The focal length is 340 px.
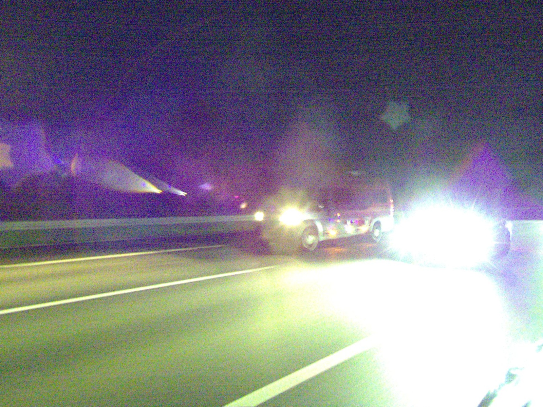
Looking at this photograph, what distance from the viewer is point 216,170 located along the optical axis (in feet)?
74.0

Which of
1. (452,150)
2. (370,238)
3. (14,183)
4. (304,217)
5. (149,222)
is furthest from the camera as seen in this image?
(452,150)

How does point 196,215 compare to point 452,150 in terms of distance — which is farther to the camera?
point 452,150

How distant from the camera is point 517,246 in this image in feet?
39.9

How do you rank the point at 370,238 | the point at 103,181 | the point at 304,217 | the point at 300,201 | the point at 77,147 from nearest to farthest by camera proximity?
the point at 304,217 → the point at 300,201 → the point at 370,238 → the point at 77,147 → the point at 103,181

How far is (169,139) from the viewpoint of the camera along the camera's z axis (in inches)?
886

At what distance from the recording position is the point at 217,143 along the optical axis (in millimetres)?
24259

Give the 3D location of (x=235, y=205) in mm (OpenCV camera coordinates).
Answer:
(-2379, 108, 21623)

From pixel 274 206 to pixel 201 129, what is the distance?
1229cm

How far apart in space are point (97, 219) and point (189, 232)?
4.79m

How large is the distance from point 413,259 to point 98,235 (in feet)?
37.6

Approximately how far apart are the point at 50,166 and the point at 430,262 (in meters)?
17.0

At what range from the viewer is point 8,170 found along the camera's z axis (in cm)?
1803

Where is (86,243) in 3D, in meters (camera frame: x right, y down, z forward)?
(-6.64, 1.38, 11.68)

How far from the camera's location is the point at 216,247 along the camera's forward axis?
11086 millimetres

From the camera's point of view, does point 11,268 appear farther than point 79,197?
No

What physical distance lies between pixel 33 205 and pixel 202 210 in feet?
28.1

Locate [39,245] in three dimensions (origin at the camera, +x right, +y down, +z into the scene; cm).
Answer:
(-798, 138, 1108)

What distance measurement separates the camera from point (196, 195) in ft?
65.4

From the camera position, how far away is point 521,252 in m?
10.6

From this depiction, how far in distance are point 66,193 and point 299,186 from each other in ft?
44.4

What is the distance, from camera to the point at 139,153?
2351cm

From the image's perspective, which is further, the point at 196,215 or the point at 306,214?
the point at 196,215
